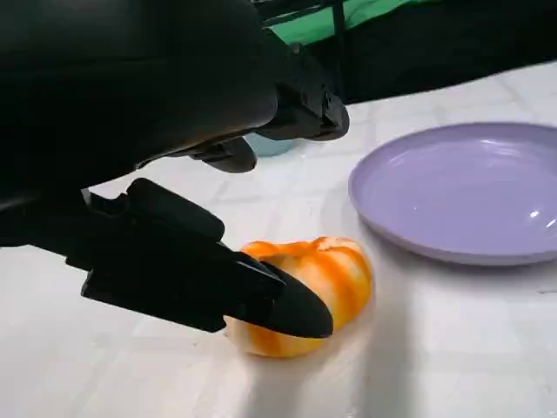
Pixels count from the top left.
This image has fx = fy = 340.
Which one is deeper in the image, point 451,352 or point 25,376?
Point 25,376 is the more distant one.
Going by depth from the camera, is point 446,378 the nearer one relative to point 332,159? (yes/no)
yes
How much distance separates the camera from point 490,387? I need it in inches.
Roughly 6.7 in from the viewpoint.
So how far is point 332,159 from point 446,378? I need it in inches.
Around 11.1 in.
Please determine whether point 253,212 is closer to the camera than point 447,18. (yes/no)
yes
